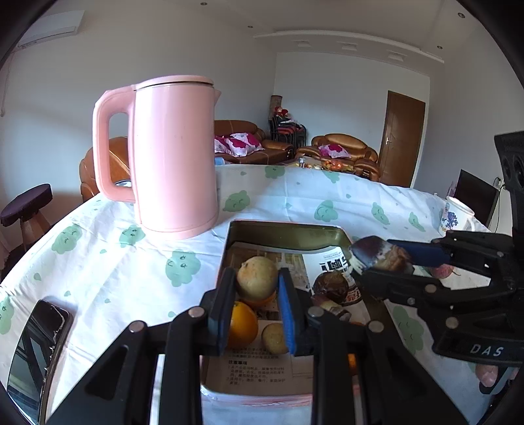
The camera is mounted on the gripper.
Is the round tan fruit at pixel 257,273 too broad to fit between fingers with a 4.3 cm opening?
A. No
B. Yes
A
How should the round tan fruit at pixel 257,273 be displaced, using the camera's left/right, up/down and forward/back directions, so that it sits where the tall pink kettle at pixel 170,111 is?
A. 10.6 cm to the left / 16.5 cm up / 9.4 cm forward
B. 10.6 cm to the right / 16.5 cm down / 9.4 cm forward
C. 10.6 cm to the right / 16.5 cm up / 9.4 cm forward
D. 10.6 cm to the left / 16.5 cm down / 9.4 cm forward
A
